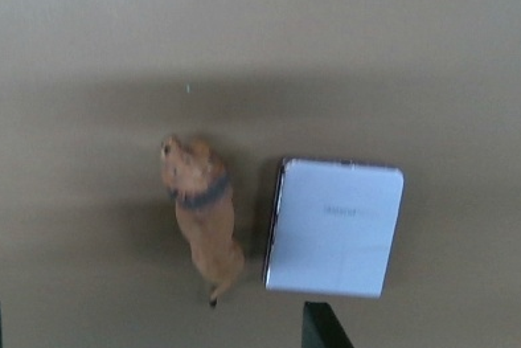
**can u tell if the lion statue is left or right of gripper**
I'm going with right.

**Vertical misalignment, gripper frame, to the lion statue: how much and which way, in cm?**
The lion statue is 0.2 centimeters up.

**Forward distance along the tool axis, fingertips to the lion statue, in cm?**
Roughly 10.4 centimeters ahead of the tips.

